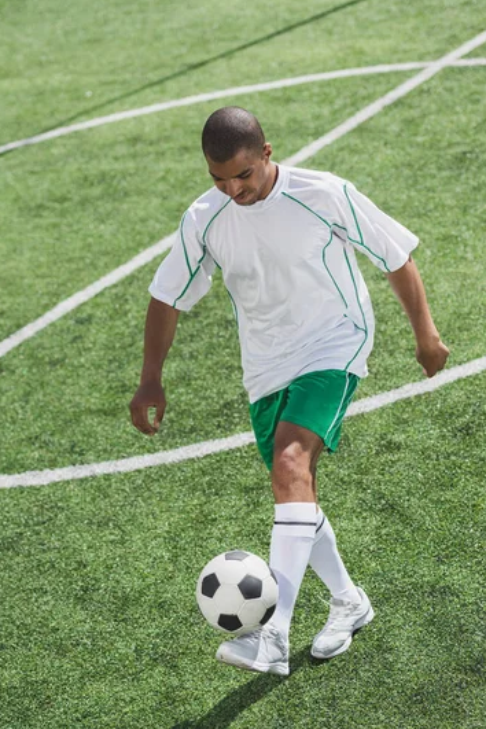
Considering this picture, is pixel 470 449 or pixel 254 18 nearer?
pixel 470 449

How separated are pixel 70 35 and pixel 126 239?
10300 millimetres

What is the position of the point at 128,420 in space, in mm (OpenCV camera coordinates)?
(-647, 318, 12040)

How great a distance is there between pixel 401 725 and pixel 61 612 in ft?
7.04

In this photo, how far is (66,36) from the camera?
25.7 metres

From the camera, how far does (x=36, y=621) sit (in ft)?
30.8

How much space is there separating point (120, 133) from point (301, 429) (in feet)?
38.8

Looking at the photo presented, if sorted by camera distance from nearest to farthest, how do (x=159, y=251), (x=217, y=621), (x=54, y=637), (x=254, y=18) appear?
(x=217, y=621), (x=54, y=637), (x=159, y=251), (x=254, y=18)

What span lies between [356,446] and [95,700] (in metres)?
2.85

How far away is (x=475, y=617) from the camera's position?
863cm

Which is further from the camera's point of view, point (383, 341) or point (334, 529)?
point (383, 341)

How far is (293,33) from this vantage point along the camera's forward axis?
23.0 metres

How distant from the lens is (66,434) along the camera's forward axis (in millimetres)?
11986

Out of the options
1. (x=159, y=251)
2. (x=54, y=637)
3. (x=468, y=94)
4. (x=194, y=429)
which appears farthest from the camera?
(x=468, y=94)

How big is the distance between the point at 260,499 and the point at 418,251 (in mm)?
4301

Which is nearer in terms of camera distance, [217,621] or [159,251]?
[217,621]

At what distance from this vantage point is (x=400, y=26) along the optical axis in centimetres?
2204

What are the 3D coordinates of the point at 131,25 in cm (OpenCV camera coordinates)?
(-135, -408, 2567)

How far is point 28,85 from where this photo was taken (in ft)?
75.3

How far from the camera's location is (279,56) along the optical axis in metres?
21.7

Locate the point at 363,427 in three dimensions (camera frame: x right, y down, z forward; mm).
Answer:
(632, 332, 11225)

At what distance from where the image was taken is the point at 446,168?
16.2m

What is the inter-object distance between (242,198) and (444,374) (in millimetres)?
4036
